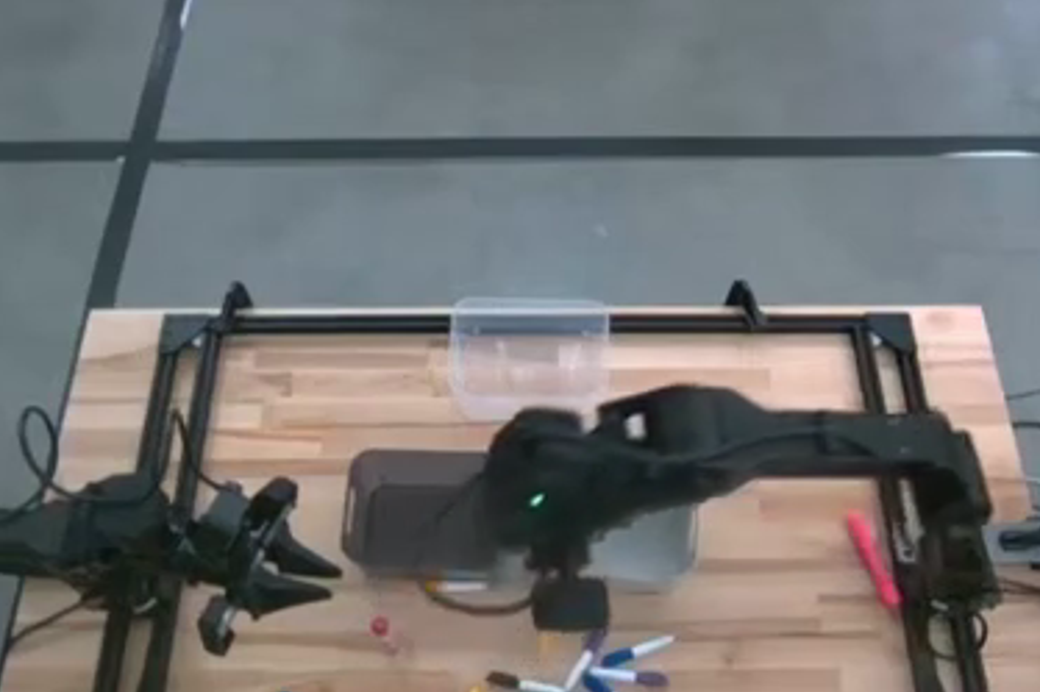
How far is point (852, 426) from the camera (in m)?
0.62
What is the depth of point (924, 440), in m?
0.63
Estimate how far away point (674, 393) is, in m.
0.60
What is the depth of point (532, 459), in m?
0.59
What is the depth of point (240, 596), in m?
0.83
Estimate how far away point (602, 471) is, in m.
0.61
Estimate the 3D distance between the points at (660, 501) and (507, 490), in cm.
10.4
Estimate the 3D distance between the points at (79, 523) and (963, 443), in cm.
78.9
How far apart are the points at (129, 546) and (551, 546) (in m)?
0.39
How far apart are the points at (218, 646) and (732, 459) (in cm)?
49.8
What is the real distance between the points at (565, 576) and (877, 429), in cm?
25.7
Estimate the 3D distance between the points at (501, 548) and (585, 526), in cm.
6.7
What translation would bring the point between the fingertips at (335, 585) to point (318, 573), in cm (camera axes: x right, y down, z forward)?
-1.9, -0.9, 1.3
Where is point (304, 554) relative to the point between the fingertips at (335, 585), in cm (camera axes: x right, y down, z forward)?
-3.1, -2.9, 0.5
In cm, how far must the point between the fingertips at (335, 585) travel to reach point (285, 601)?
5.0
